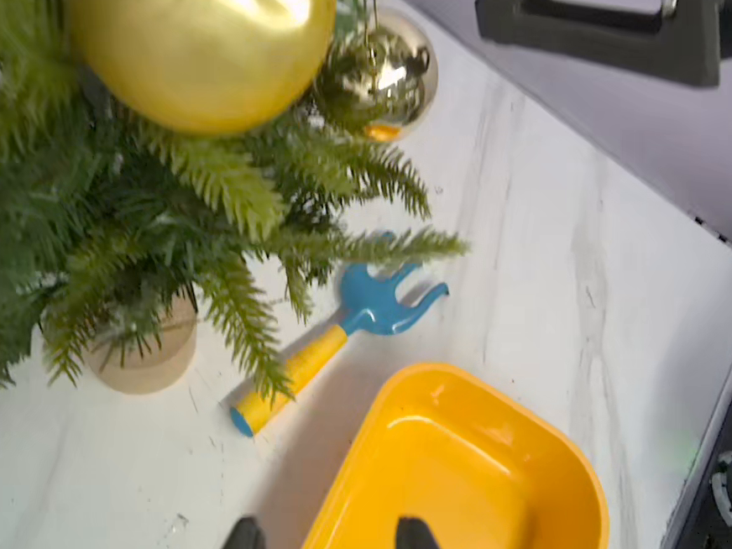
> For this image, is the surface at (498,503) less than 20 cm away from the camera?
no
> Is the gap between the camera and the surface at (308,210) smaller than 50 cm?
yes
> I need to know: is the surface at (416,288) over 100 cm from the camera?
no
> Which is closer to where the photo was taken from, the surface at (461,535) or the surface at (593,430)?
surface at (461,535)
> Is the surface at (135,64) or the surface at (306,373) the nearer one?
surface at (135,64)
